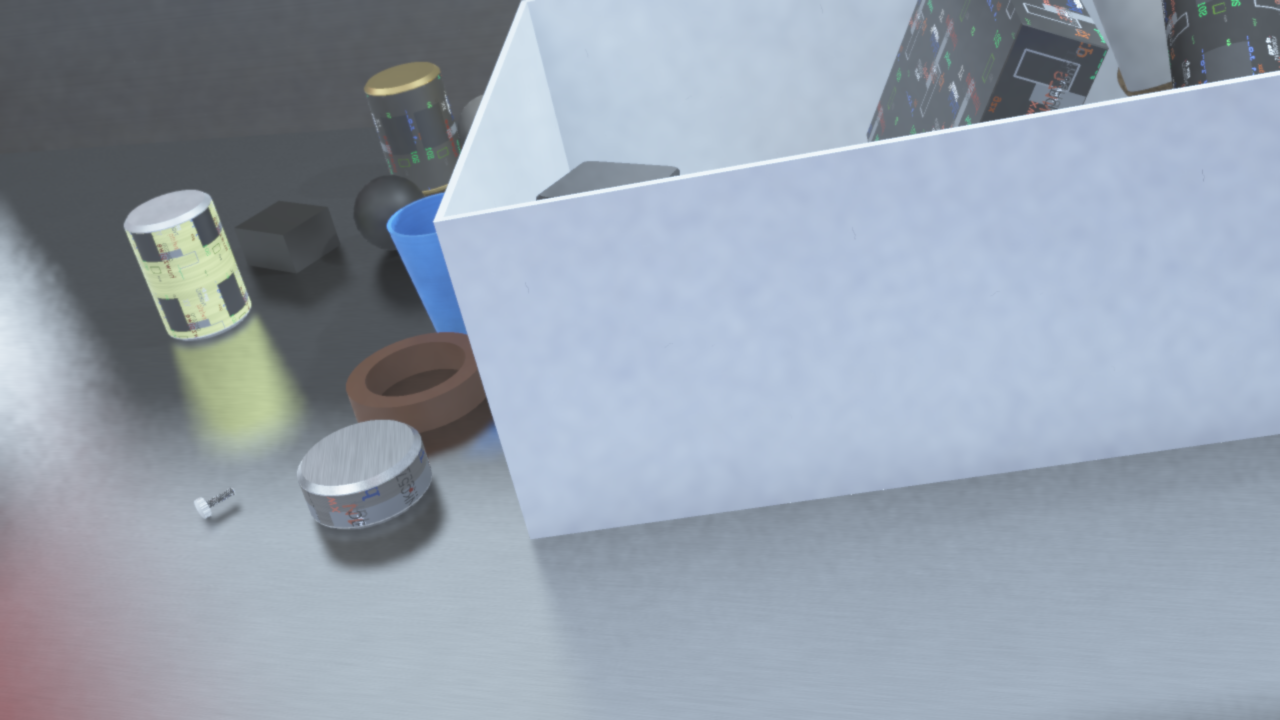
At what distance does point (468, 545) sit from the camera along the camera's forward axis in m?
0.977

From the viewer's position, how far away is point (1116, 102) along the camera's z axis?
0.806m

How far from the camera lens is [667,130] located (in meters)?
1.249

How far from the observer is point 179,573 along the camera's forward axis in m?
1.019

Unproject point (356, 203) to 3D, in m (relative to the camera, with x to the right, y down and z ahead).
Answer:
(-0.250, -0.138, 1.376)

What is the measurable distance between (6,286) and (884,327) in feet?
3.283

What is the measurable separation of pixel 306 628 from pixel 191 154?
37.94 inches

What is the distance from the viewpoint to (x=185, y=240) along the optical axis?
128.1 cm

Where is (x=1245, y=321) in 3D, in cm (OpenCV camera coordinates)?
(33.5, -2.1, 86.5)

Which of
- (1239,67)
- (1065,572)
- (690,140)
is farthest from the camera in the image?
(690,140)

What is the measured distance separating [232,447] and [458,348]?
0.181 metres

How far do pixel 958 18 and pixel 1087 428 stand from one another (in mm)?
276

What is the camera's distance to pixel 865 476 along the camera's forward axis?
93.1cm

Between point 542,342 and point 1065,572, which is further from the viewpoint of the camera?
point 542,342

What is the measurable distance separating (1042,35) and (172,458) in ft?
2.261

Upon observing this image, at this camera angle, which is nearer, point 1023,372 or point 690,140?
point 1023,372

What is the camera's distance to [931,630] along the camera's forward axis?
819 mm

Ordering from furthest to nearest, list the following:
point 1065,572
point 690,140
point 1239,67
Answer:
point 690,140, point 1239,67, point 1065,572

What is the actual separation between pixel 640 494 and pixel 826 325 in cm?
16.0

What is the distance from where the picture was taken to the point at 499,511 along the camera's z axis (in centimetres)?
100.2

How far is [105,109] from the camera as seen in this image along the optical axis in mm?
2071

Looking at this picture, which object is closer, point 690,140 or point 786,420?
point 786,420

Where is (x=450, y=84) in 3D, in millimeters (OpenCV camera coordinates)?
(-227, -329, 1868)
